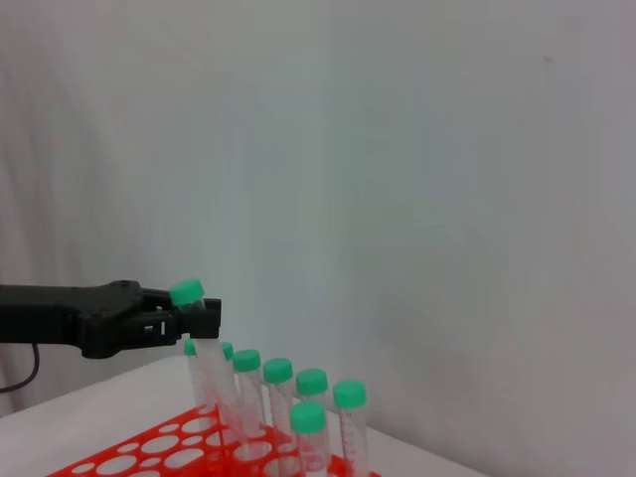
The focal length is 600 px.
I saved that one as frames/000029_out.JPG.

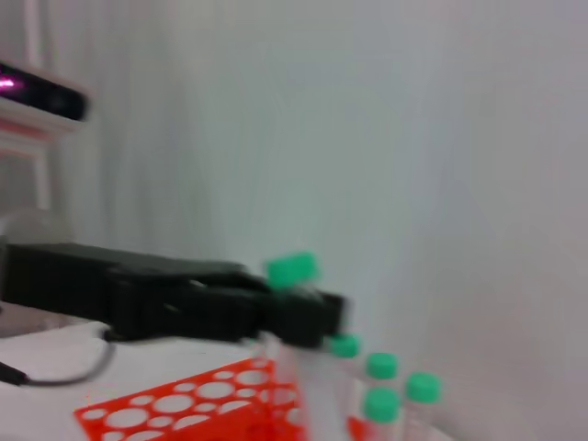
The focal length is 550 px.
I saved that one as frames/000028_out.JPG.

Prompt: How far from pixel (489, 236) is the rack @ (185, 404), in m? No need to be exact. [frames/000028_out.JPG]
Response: It's about 0.28 meters.

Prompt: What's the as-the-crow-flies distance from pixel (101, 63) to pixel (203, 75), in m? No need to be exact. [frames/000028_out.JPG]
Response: Estimated: 0.39 meters.

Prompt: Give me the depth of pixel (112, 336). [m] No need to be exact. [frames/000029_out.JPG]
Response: 0.41 meters.

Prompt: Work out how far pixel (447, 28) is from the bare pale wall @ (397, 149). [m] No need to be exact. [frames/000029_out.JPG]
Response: 0.10 meters or so.

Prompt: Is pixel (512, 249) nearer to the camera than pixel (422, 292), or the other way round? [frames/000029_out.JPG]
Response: Pixel (512, 249), I think.

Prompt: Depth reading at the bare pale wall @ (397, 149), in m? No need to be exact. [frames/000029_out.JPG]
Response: Approximately 0.48 meters.

